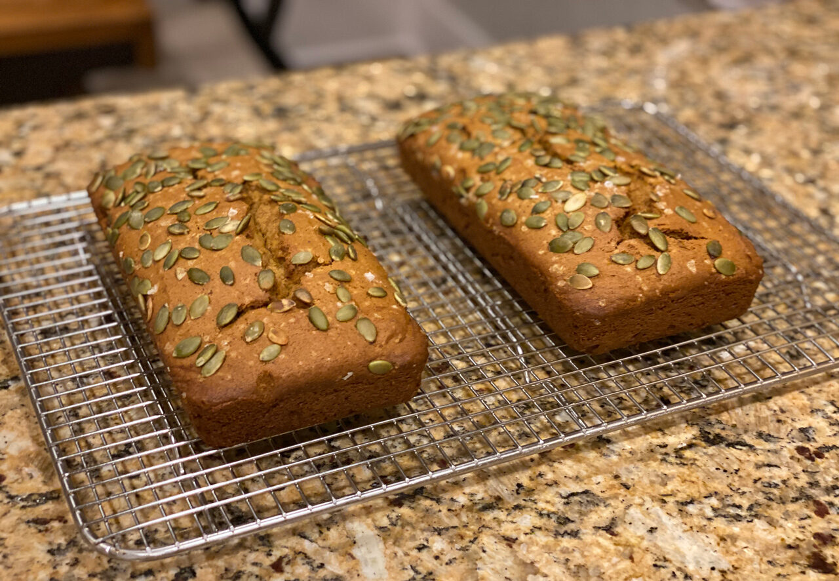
(1) Give me the width of the loaf of bread at 580,220, please. Measure in centimeters. A rough figure will do.
Solution: 9
(2) How far off is the loaf of bread at 580,220 from whoever took this picture? Measure in centimeters. A rough figure will do.
Solution: 62
(3) I need the length of the loaf of bread at 580,220. Measure in centimeters. A rough figure will do.
Solution: 20
